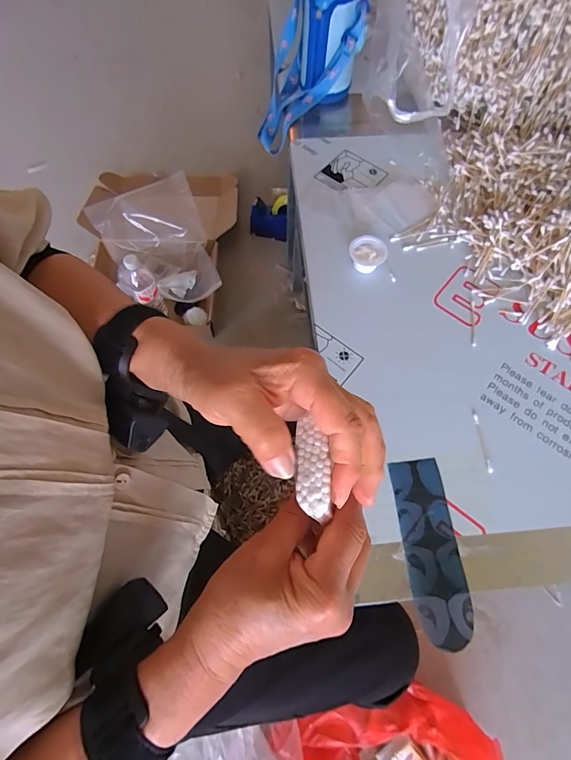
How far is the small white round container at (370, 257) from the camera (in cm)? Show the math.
Edge pixels: (348, 252), (388, 252)
True span ≈ 5.9 cm
Span in the image = 388 - 348 = 40 px
Focal length ≈ 400 px
Depth = focal length * true span / span in the image = 400 * 5.9 / 40 = 59.0 cm
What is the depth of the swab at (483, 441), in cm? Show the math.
Edge pixels: (473, 408), (491, 474)
True span ≈ 8.5 cm
Span in the image = sqrt((491 - 473)^2 + (474 - 408)^2) = 68 px
Depth = focal length * true span / span in the image = 400 * 8.5 / 68 = 50.0 cm
